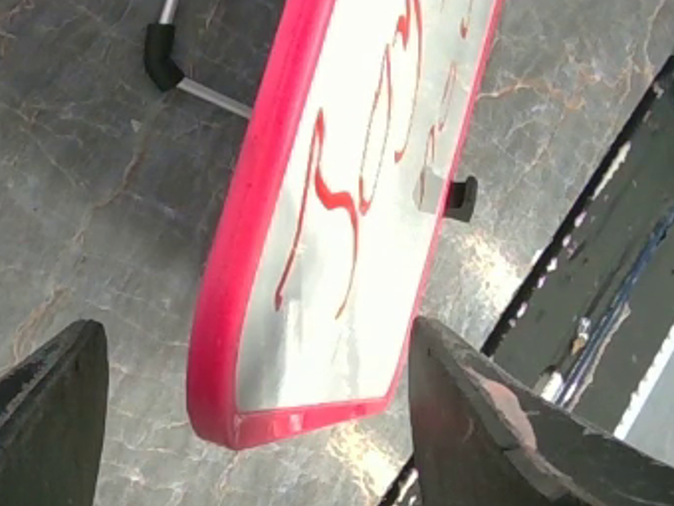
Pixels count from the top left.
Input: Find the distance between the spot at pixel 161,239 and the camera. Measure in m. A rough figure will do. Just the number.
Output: 0.33
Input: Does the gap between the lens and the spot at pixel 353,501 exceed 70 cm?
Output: no
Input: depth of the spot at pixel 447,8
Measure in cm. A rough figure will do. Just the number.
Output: 24
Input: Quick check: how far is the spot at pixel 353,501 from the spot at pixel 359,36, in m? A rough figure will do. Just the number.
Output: 0.30
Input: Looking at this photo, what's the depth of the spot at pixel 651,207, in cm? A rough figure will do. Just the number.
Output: 53
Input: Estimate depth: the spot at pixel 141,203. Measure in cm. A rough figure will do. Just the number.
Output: 32
